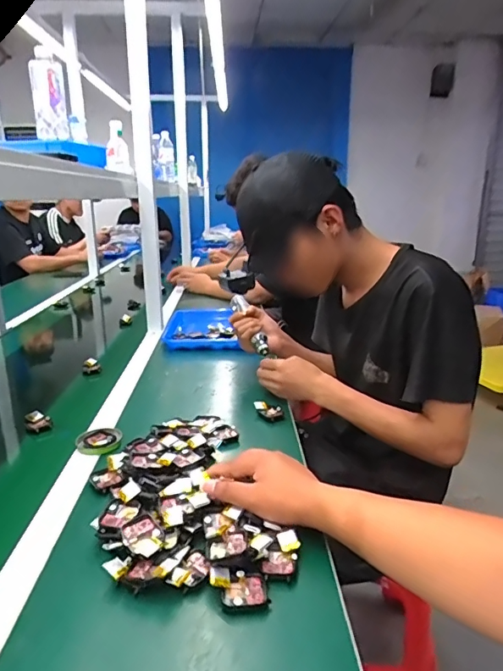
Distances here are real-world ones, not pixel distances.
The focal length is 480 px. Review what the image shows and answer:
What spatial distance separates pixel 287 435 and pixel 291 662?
441 mm

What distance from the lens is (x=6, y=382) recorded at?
1367 millimetres

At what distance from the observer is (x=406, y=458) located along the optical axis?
858 mm

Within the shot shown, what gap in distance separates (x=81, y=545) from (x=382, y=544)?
0.314m

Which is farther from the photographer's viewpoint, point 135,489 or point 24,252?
point 24,252

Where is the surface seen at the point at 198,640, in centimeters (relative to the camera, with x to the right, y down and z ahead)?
(-4.6, 26.5, 41.6)

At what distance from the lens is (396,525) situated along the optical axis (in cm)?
46.1

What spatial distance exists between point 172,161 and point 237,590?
6.908 feet

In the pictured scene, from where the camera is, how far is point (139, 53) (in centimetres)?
118.2

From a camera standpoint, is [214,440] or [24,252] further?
[24,252]

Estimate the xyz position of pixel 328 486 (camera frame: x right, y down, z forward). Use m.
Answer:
(0.086, 0.167, 0.530)

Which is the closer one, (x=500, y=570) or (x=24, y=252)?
(x=500, y=570)

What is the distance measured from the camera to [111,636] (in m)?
0.428

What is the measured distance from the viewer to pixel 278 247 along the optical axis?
82.4 cm

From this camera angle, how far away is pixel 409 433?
2.680 ft

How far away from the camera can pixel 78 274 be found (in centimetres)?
238.0

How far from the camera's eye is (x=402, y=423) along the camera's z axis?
2.681 feet

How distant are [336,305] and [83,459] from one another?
0.557 metres

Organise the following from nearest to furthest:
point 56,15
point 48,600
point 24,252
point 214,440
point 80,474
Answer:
point 48,600 → point 80,474 → point 214,440 → point 56,15 → point 24,252

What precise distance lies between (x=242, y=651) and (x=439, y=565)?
0.605 feet

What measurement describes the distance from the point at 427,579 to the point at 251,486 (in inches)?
7.73

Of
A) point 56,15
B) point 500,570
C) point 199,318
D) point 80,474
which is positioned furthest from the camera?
point 56,15

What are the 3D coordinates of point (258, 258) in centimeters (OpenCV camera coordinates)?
(1.3, -13.6, 85.2)
